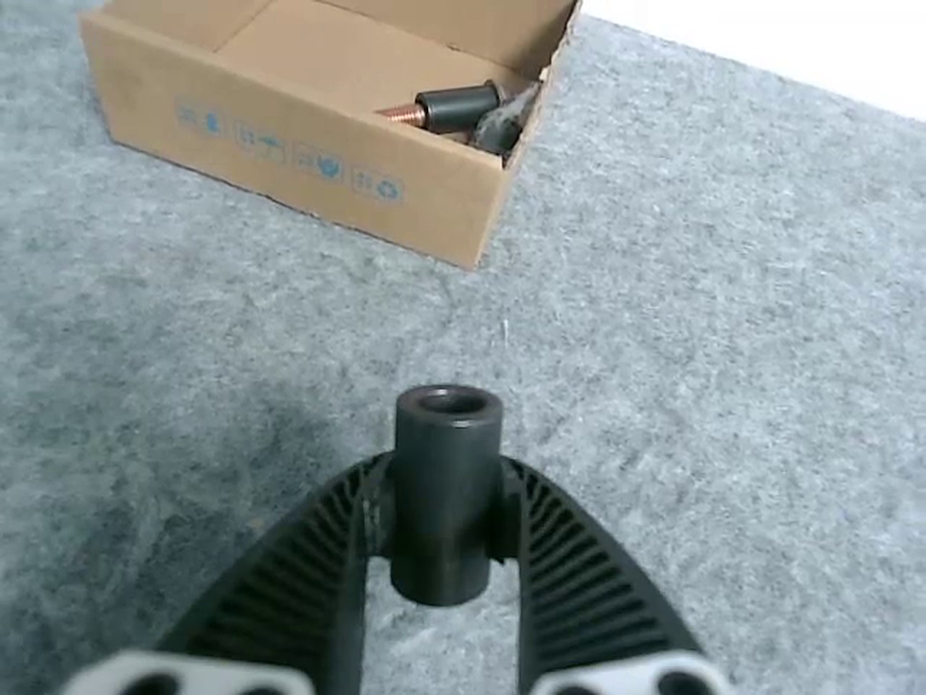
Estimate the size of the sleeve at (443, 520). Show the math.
Real size ≈ 4.0 cm
Endpoints: (439, 386), (446, 606)
Apparent size = √((446 − 439)² + (606 − 386)²) = 220 px
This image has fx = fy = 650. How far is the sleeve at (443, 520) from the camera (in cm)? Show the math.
Distance from the camera = focal length × real size / apparent size = 650 × 4.0 / 220 = 11.8 cm
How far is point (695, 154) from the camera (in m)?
0.33
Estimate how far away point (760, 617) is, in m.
0.19
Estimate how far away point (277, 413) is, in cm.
20.0
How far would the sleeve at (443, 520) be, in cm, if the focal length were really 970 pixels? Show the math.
Distance from the camera = focal length × real size / apparent size = 970 × 4.0 / 220 = 17.6 cm
